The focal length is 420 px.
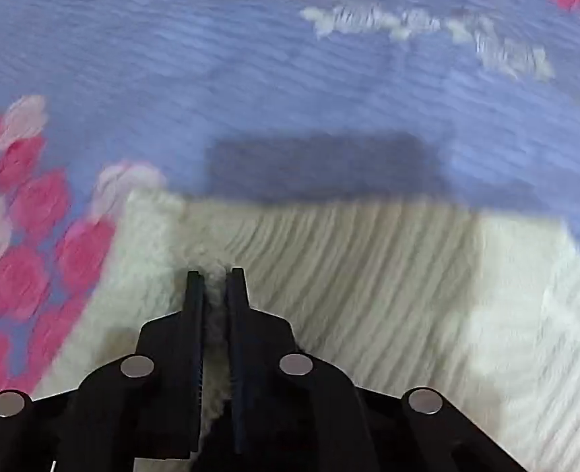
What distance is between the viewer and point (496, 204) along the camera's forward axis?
0.137m

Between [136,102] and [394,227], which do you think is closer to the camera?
[394,227]

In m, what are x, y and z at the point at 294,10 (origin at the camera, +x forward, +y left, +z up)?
(0.174, -0.005, 0.102)

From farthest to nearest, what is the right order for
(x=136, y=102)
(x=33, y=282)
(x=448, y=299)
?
(x=136, y=102) > (x=33, y=282) > (x=448, y=299)

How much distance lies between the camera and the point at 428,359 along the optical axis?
0.372ft

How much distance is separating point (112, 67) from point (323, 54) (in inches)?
3.87

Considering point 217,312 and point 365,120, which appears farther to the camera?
point 365,120

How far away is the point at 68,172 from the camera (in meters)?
0.156

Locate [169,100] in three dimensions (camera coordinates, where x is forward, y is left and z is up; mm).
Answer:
(164, 49, 56)

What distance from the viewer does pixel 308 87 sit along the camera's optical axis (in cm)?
15.9

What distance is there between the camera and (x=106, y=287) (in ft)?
0.431

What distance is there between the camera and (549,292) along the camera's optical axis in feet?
0.386

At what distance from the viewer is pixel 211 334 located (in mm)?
120

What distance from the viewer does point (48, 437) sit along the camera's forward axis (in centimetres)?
6.6

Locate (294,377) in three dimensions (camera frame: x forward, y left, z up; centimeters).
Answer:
(8.2, -0.2, -2.9)

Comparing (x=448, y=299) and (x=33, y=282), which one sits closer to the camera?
(x=448, y=299)

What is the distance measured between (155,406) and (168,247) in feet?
0.224

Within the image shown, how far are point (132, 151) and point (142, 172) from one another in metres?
0.012

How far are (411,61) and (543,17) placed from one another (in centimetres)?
9.2

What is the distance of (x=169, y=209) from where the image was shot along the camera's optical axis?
0.465 ft

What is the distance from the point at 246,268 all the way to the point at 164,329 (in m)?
0.038

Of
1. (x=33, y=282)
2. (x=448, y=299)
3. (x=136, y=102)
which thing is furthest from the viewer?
(x=136, y=102)

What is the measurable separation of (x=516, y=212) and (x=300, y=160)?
0.081m
